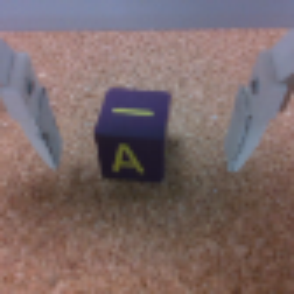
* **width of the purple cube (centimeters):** 3.2
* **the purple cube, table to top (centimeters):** 3.5
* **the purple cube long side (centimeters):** 4.5
